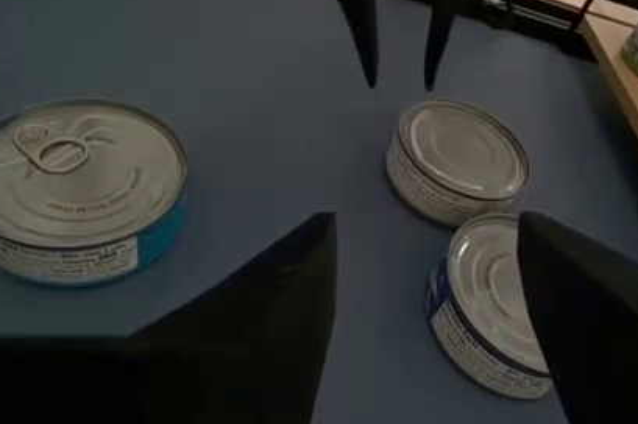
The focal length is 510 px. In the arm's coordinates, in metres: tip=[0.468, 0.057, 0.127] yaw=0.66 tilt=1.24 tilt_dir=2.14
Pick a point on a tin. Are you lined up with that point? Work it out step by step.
Tin: pixel (457, 161)
Spot straight below the gripper: below the picture
Error right in the picture ≈ 0.064 m
Error up in the picture ≈ 0.148 m
Picture right, in the arm's axes = (cos(yaw), sin(yaw)) = (cos(0.66), sin(0.66)) = (0.790, 0.613)
Picture up, in the arm's axes = (-sin(yaw), cos(yaw)) = (-0.613, 0.790)
Move = error right × picture right + error up × picture up = 0.064 × (0.790, 0.613) + 0.148 × (-0.613, 0.790) = (-0.040, 0.156) m
New position = tip + move = (0.468, 0.057) + (-0.040, 0.156) = (0.428, 0.213) m
Length of the move = √((-0.040)² + 0.156²) = 0.161 m
Lined up (within 0.02 m)? 0.161 ≥ 0.02, so no
